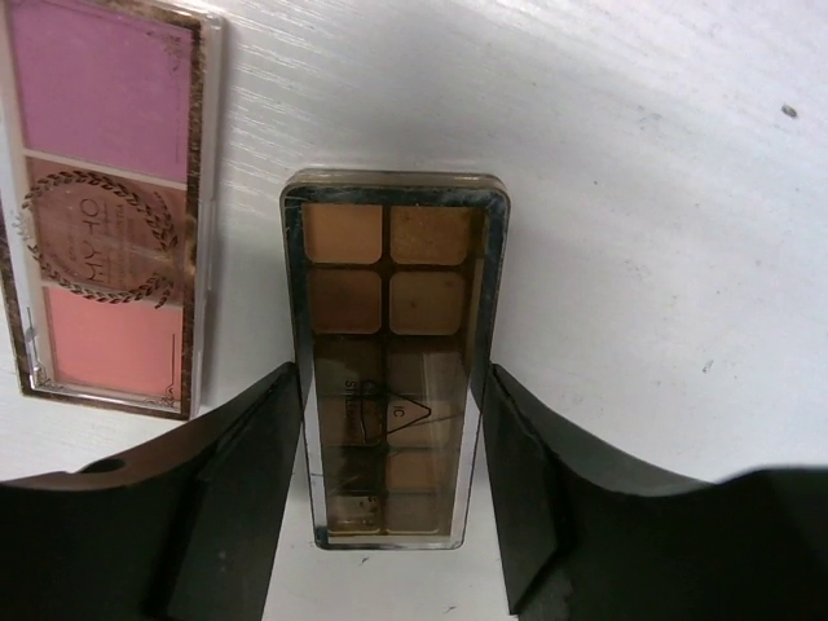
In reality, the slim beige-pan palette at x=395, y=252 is 53 millimetres wide.
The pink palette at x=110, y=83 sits 101 millimetres from the camera.
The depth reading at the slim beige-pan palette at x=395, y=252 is 124 millimetres.
